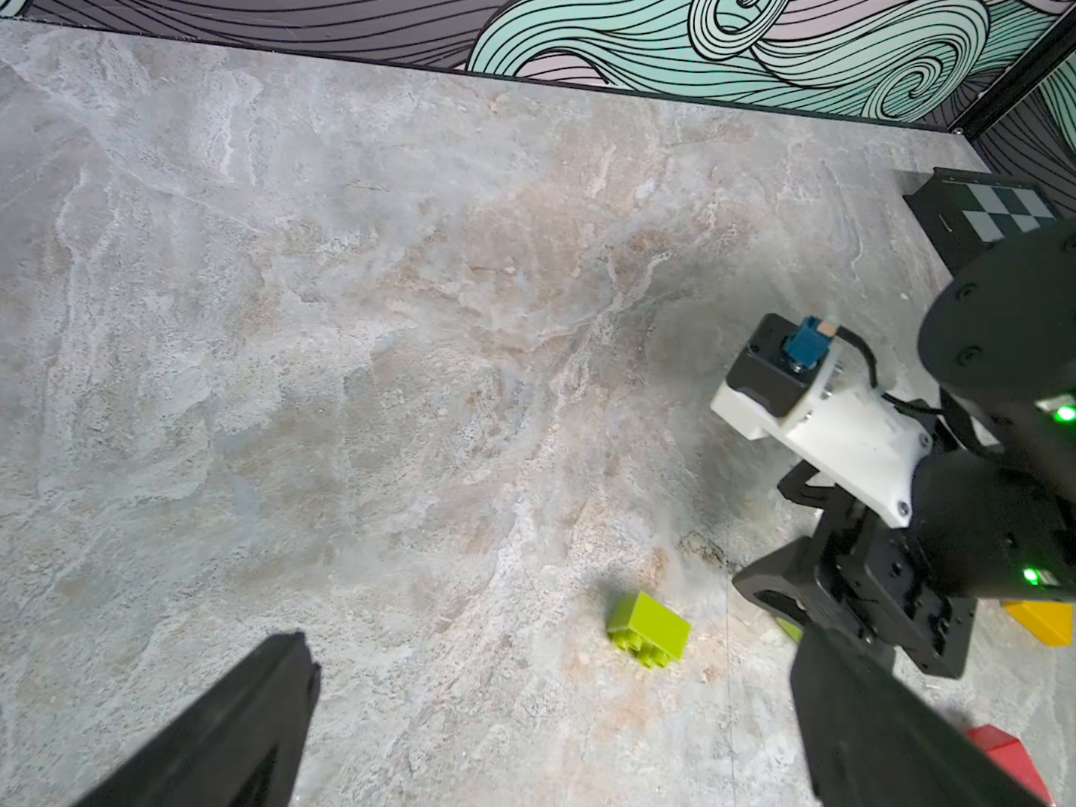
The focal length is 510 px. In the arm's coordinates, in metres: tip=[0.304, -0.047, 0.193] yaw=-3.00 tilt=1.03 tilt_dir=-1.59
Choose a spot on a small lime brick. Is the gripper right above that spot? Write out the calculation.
Small lime brick: pixel (647, 630)
Going straight down, the gripper lands at: (454, 673)
Gap right in the image ≈ 0.094 m
Gap up in the image ≈ 0.018 m
Image right, in the arm's axes = (cos(yaw), sin(yaw)) = (cos(-3.00), sin(-3.00)) = (-0.990, -0.141)
Image up, in the arm's axes = (-sin(yaw), cos(yaw)) = (0.141, -0.990)
Move = gap right × image right + gap up × image up = 0.094 × (-0.990, -0.141) + 0.018 × (0.141, -0.990) = (-0.091, -0.031) m
New position = tip + move = (0.304, -0.047) + (-0.091, -0.031) = (0.213, -0.078) m
Length of the move = √((-0.091)² + (-0.031)²) = 0.096 m
Lined up (within 0.02 m)? 0.096 ≥ 0.02, so no
